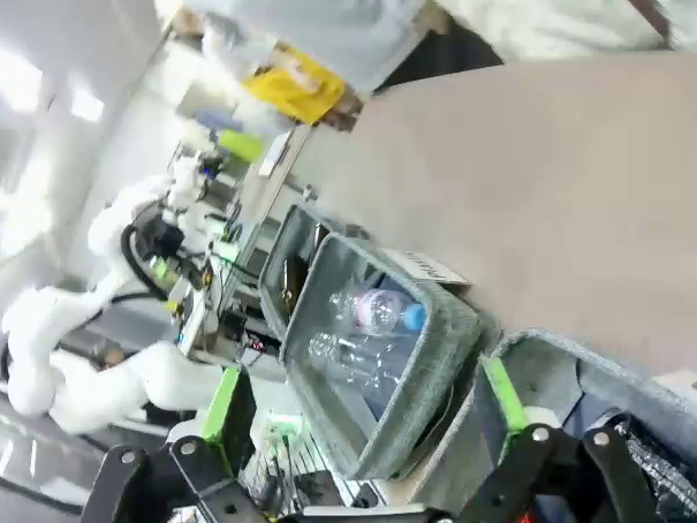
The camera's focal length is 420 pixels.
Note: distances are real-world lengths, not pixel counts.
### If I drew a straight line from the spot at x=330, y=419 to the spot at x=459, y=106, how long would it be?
52.2 centimetres

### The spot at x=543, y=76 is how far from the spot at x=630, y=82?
15.2 centimetres

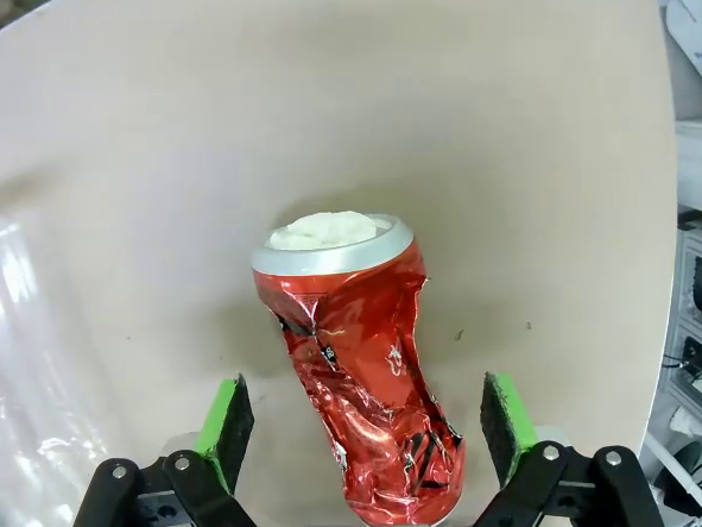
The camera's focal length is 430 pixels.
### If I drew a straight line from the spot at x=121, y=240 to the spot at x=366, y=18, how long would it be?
12.3 centimetres

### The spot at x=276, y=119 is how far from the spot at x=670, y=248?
19.6 centimetres

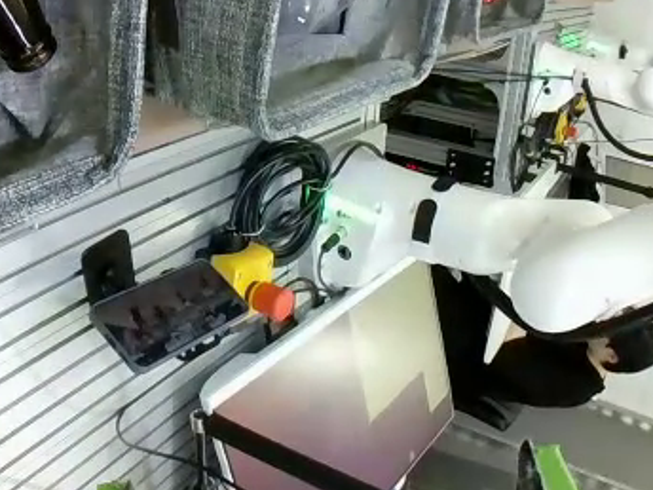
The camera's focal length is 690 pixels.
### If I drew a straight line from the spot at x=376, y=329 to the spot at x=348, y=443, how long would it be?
19.0 centimetres

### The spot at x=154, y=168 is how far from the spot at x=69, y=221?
11.3 centimetres

